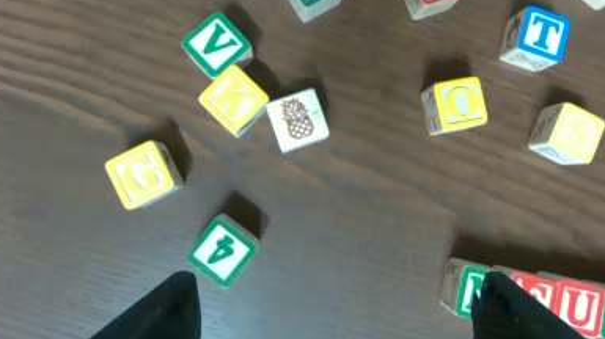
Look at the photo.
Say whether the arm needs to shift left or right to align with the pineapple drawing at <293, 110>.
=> Left.
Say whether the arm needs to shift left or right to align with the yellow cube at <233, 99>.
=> Left.
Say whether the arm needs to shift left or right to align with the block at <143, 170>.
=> Left.
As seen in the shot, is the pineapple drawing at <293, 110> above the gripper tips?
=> Yes.
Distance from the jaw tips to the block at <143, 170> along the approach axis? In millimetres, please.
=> 175 mm.
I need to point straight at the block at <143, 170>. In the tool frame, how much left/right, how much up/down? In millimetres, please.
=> 107 mm to the left, 79 mm down.
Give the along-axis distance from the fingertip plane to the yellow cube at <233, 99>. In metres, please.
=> 0.202 m.
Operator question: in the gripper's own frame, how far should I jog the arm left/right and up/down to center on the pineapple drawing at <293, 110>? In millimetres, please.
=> 23 mm to the left, 54 mm down.
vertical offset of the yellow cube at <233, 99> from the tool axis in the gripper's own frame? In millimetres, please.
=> 47 mm down.
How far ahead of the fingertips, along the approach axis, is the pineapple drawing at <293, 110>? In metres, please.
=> 0.201 m.
